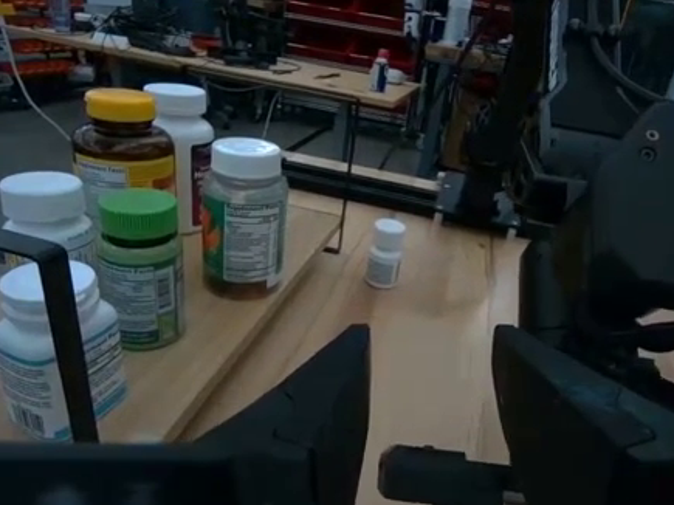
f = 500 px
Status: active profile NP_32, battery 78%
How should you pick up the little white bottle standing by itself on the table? Grip its sides gently, keeping it upright.
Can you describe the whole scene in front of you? Several supplement-style bottles with white, green and yellow lids stand on a raised wooden board to the left, while a little white bottle stands alone on the wooden table. Dark gripper fingers reach in from the bottom, and black robot equipment is on the right. Behind them is a workshop with a cluttered bench and red shelving or bins.
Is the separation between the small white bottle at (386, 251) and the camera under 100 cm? yes
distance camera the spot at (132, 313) about 33 cm
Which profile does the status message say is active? The active profile is NP_32.
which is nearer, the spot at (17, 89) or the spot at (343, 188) the spot at (343, 188)
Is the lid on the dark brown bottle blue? No, it's yellow.
